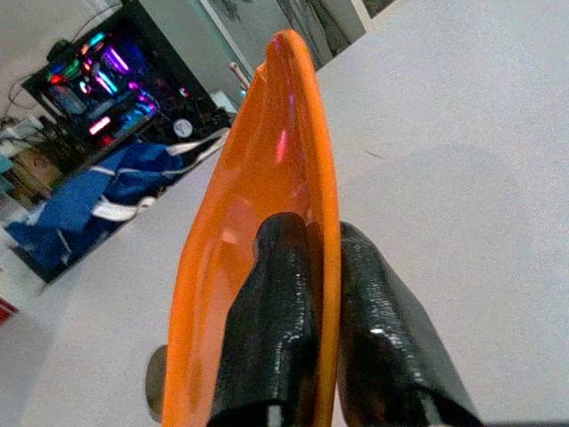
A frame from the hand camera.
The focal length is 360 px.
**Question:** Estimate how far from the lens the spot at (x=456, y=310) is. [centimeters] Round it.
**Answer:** 17 cm.

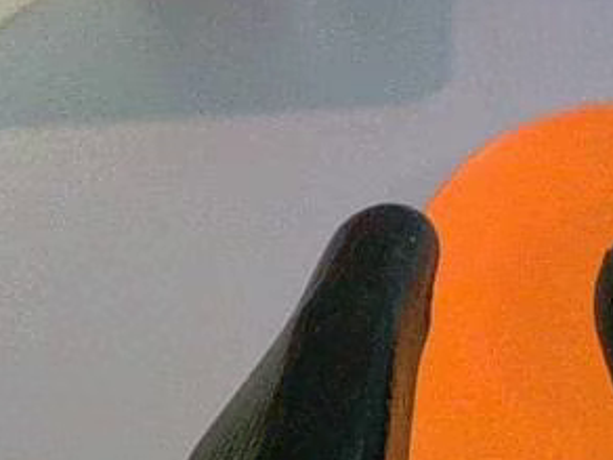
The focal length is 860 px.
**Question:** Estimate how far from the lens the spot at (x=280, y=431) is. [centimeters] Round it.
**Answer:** 6 cm.

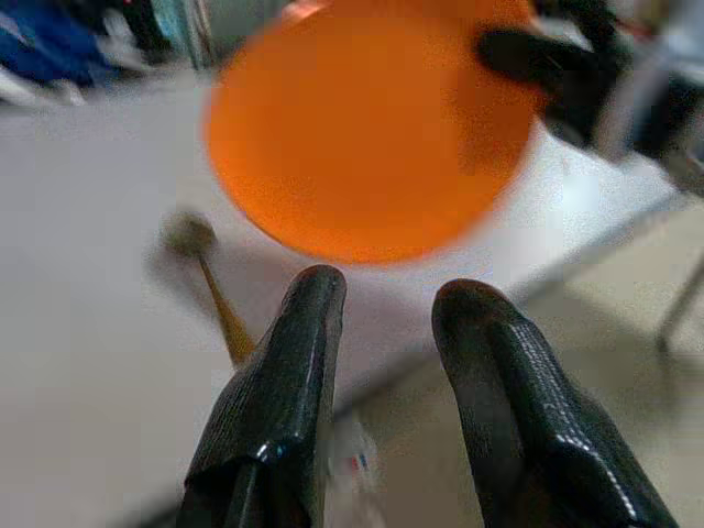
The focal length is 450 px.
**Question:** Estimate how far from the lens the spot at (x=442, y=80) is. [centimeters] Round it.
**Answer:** 30 cm.

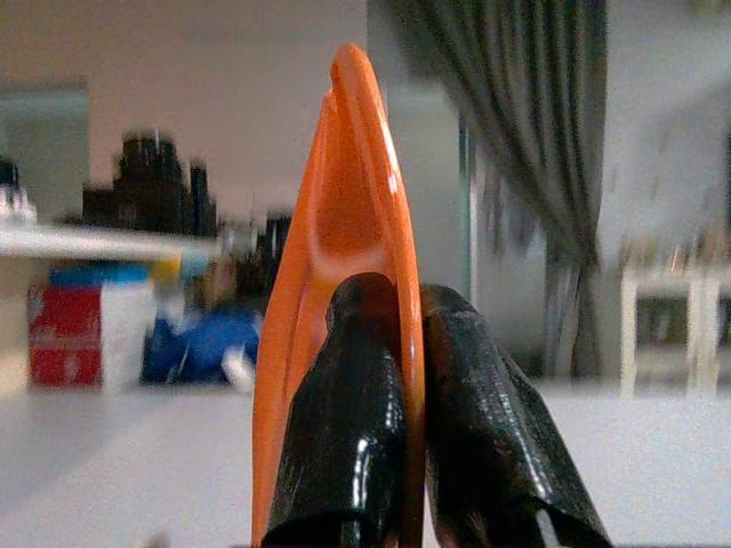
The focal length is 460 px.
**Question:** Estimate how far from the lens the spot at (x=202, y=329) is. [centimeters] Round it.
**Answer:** 100 cm.

